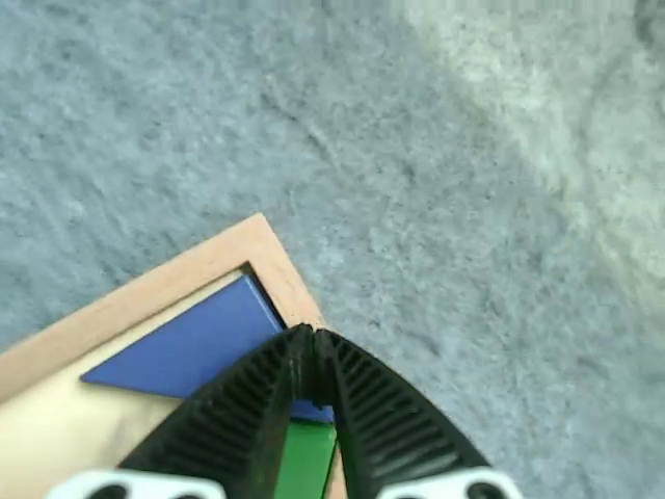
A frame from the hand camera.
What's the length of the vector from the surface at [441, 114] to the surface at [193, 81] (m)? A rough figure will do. 0.08 m
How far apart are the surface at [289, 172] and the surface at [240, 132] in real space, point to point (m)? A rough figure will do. 0.02 m
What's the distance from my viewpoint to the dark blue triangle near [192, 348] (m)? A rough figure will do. 0.12 m
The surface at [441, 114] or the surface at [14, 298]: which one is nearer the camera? the surface at [14, 298]
